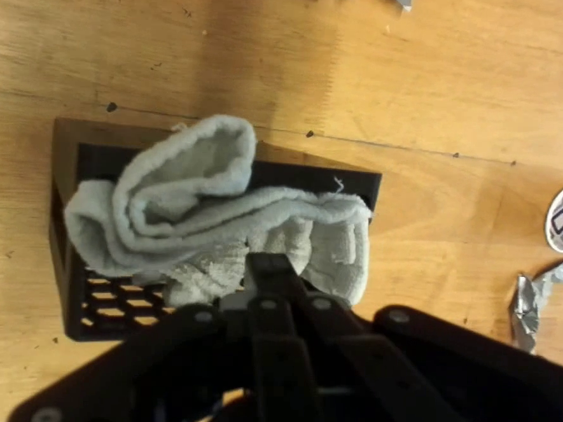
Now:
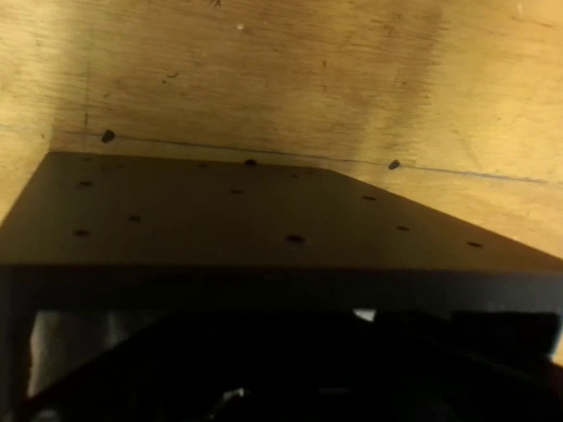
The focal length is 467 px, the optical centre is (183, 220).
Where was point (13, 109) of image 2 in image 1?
[44, 85]
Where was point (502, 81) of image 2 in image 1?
[378, 76]
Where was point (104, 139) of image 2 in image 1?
[109, 109]
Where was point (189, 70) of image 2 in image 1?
[169, 62]
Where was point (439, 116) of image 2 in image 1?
[339, 100]
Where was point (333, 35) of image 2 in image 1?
[266, 40]
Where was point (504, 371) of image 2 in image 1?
on the gripper
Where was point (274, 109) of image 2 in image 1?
[227, 91]
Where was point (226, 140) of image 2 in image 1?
[194, 112]
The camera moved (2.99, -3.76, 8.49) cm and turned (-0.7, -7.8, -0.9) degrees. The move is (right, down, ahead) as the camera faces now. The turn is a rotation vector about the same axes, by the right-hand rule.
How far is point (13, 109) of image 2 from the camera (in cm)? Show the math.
In image 1: (44, 85)
Lens distortion: small
Corrected for the turn = (44, 85) rotated by (0.7, 7.8, 0.9) degrees = (113, 81)
Shift in x = 113 - 13 = 100 px
Pixels from centre = 113 - 183 = -70 px
Depth = (focal length × move right - pixels from centre × move ahead) / shift = (467 × 2.99 - (-70) × 8.49) / 100 = (1396.33 - (-594.3)) / 100 = 1990.63 / 100 = 19.9 cm
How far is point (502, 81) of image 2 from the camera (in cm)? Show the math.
In image 1: (378, 76)
Lens distortion: small
Corrected for the turn = (378, 76) rotated by (0.7, 7.8, 0.9) degrees = (461, 63)
Shift in x = 461 - 502 = -41 px
Pixels from centre = 461 - 183 = 278 px
Depth = (focal length × move right - pixels from centre × move ahead) / shift = (467 × 2.99 - 278 × 8.49) / (-41) = (1396.33 - 2360.22) / (-41) = -963.89 / (-41) = 23.5 cm
